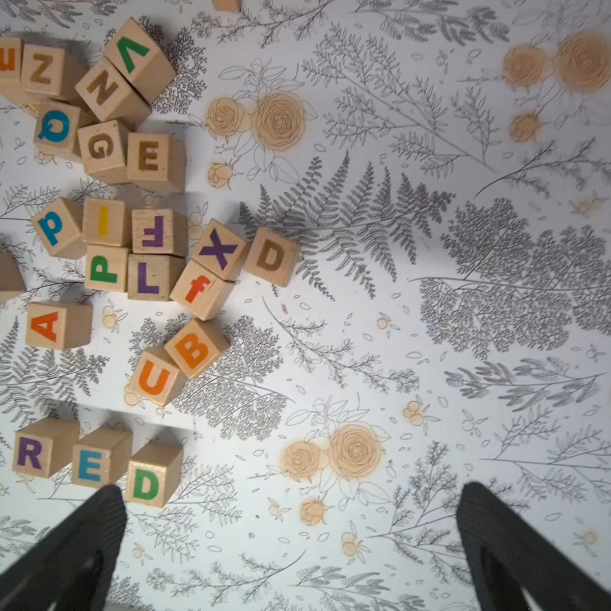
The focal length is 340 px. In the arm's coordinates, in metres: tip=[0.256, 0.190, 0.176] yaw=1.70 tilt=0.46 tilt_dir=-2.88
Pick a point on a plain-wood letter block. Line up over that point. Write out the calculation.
Plain-wood letter block: pixel (46, 440)
Spot straight below the gripper: (303, 378)
Error right in the image ≈ -0.187 m
Error up in the image ≈ -0.040 m
Image right, in the arm's axes = (cos(yaw), sin(yaw)) = (cos(1.70), sin(1.70)) = (-0.129, 0.992)
Image up, in the arm's axes = (-sin(yaw), cos(yaw)) = (-0.992, -0.129)
Move = error right · image right + error up · image up = -0.187 · (-0.129, 0.992) + (-0.040) · (-0.992, -0.129) = (0.064, -0.180) m
Goal = tip + move = (0.256, 0.190) + (0.064, -0.180) = (0.320, 0.010) m
Distance to move = √(0.064² + (-0.180)²) = 0.191 m
Lined up already (within 0.02 m)? 0.191 ≥ 0.02, so no
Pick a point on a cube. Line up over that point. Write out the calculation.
Cube: pixel (59, 323)
Spot straight below the gripper: (303, 378)
Error right in the image ≈ -0.172 m
Error up in the image ≈ 0.040 m
Image right, in the arm's axes = (cos(yaw), sin(yaw)) = (cos(1.70), sin(1.70)) = (-0.129, 0.992)
Image up, in the arm's axes = (-sin(yaw), cos(yaw)) = (-0.992, -0.129)
Move = error right · image right + error up · image up = -0.172 · (-0.129, 0.992) + 0.040 · (-0.992, -0.129) = (-0.017, -0.176) m
Goal = tip + move = (0.256, 0.190) + (-0.017, -0.176) = (0.239, 0.014) m
Distance to move = √((-0.017)² + (-0.176)²) = 0.177 m
Lined up already (within 0.02 m)? 0.177 ≥ 0.02, so no
